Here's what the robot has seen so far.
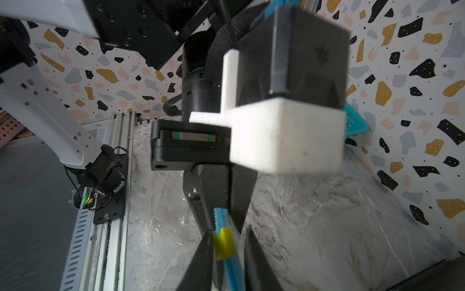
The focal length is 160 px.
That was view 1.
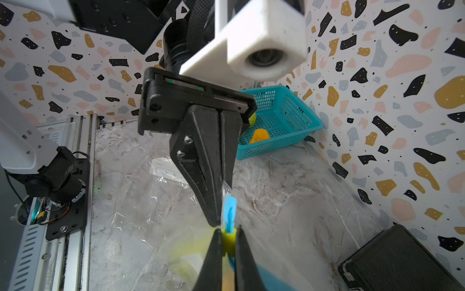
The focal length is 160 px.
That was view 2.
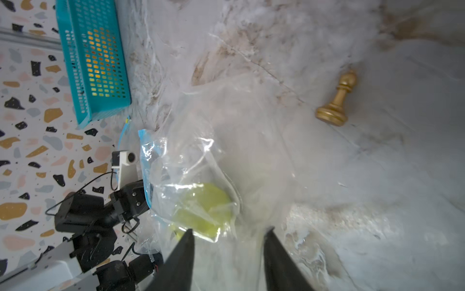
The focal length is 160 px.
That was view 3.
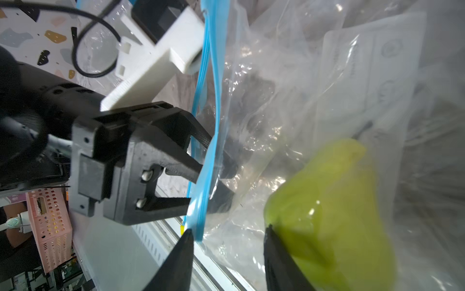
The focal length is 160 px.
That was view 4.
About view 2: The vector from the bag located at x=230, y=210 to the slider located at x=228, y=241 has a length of 1.6 cm.
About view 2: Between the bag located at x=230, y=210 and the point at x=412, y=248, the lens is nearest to the bag located at x=230, y=210.
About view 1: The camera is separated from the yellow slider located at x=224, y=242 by 8.8 cm.
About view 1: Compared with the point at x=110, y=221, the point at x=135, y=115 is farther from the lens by 25.3 cm.
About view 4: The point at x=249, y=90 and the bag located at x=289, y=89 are 3.8 cm apart.
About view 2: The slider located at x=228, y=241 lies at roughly 8.8 cm from the camera.
